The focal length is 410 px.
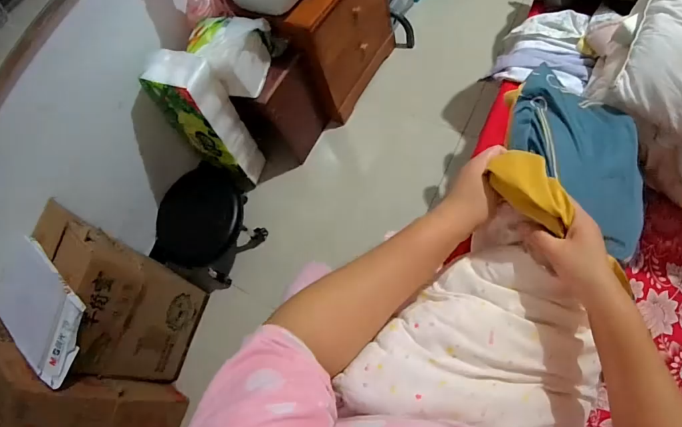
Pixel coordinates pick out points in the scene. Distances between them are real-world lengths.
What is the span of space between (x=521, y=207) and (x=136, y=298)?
1009 mm

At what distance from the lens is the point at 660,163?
1.827ft

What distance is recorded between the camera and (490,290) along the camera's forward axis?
42.5cm

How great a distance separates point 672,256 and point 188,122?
124.5 cm

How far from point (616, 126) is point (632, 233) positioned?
174 millimetres

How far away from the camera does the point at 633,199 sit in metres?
0.499

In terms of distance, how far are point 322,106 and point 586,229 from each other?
1.078m

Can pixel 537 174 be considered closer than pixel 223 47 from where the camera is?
Yes

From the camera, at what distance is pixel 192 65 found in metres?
0.953

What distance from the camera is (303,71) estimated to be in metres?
1.192

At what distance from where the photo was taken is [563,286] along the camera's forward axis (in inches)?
14.55

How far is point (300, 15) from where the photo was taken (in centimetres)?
106.4

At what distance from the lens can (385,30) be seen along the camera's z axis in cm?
141.7

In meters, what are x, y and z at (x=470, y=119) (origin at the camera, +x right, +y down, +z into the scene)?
(0.438, -0.324, 1.333)

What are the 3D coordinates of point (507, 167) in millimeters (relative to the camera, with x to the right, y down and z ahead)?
(173, -48, 405)

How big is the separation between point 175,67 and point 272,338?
0.843 meters

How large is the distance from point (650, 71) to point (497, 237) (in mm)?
356

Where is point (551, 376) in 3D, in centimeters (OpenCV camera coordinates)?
(24.4, 20.6, 42.4)

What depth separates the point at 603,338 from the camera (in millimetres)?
338
